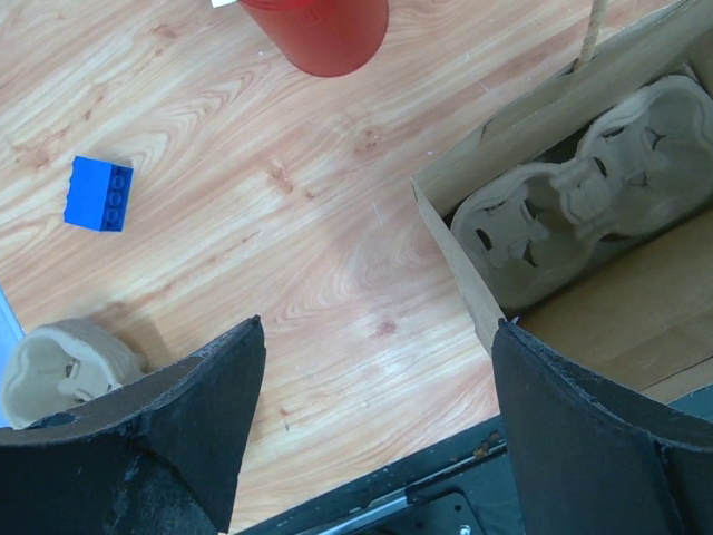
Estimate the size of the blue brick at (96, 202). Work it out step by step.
Physical size ~ 6.3 cm
Edges: (92, 228), (104, 161)
Size in pixels = sqrt((104 - 92)**2 + (228 - 161)**2) = 68 px
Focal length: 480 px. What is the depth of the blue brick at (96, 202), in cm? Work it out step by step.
Distance from the camera = focal length * physical size / size in pixels = 480 * 6.3 / 68 = 44.5 cm
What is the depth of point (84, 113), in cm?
47.5
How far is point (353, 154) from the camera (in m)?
0.439
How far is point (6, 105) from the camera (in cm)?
48.7
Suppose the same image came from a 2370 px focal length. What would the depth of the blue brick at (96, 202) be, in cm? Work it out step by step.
Distance from the camera = focal length * physical size / size in pixels = 2370 * 6.3 / 68 = 219.6 cm
